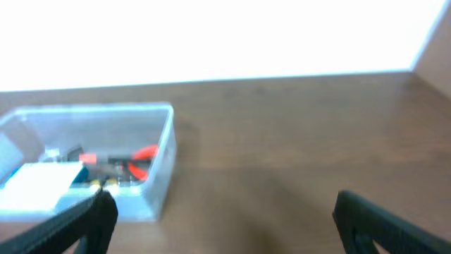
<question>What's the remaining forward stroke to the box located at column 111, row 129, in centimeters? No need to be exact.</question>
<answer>33</answer>
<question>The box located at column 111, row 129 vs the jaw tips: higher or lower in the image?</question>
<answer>higher</answer>
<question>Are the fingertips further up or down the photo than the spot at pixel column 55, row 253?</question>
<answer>up</answer>
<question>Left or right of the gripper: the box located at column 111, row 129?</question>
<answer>left</answer>
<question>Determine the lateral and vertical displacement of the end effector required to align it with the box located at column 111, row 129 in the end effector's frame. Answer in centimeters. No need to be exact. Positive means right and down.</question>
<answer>(-22, 12)</answer>
